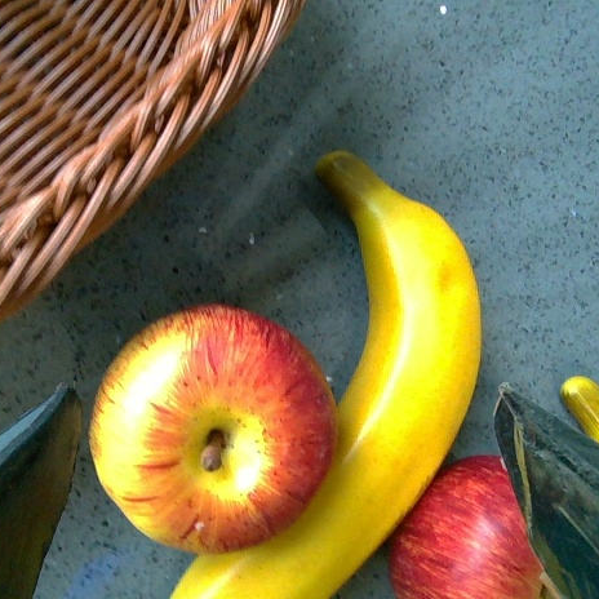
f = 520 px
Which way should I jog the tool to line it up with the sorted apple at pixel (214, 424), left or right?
My answer: left.

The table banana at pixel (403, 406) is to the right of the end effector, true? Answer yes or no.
yes

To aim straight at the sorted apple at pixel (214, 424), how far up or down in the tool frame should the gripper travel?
Nudge it 3.2 cm down.

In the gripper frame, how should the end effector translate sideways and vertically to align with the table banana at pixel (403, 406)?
Go 4.8 cm right and 5.2 cm down.

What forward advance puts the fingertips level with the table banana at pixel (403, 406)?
5.7 cm more.

